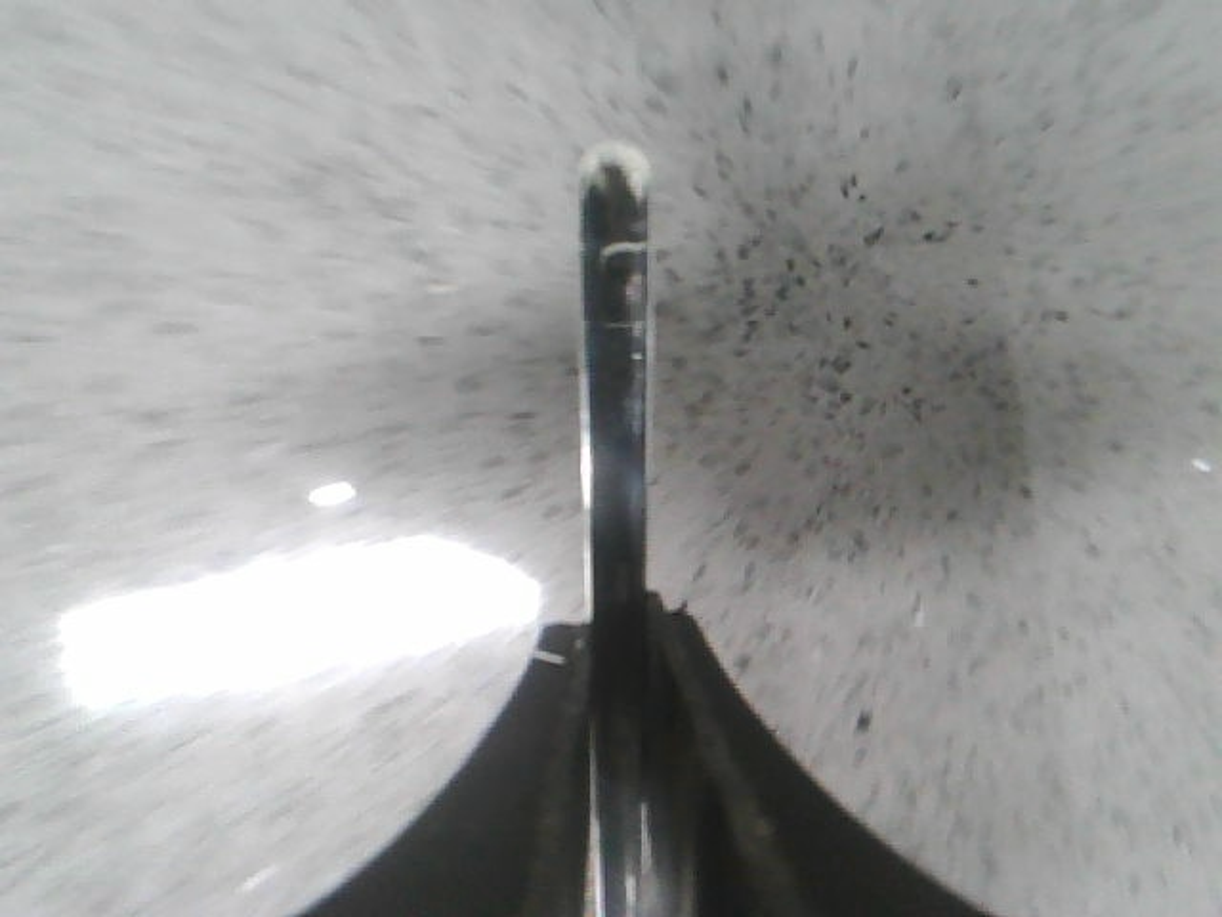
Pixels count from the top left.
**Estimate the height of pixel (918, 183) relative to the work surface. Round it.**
Its height is 0 centimetres.

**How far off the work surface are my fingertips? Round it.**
I'd estimate 6 centimetres.

